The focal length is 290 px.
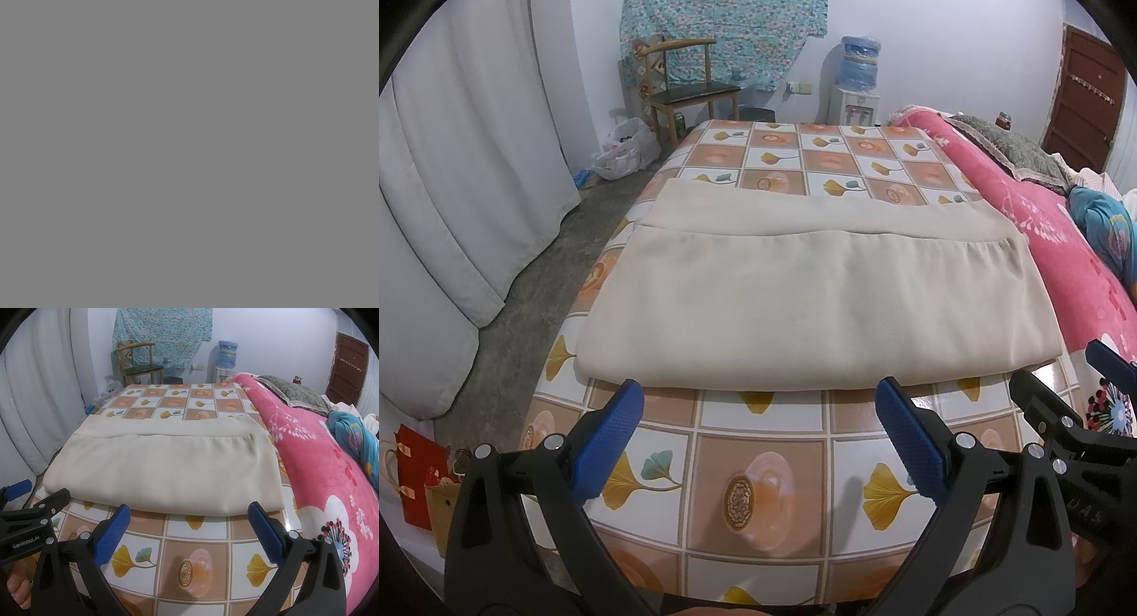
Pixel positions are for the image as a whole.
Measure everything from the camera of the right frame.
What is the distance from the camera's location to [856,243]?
24.4 cm

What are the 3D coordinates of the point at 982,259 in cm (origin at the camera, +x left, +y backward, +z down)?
(-24.0, -24.4, -4.8)

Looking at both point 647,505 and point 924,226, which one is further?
point 924,226

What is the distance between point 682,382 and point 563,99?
1.807 meters

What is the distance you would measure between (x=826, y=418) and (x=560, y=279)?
114.2 centimetres

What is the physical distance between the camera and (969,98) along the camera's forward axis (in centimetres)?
132.8

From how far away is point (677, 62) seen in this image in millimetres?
1358

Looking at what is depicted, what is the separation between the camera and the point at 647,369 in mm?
202

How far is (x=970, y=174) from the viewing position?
0.434 m

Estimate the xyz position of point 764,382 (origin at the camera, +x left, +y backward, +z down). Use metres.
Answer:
(-0.003, -0.198, 0.054)

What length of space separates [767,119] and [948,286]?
160.4 centimetres

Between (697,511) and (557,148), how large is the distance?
159.9 cm

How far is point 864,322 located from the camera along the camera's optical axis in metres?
0.204

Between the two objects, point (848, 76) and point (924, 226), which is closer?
point (924, 226)

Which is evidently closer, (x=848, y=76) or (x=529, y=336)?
(x=529, y=336)

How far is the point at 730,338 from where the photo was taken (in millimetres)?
204

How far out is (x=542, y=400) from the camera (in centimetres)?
20.3
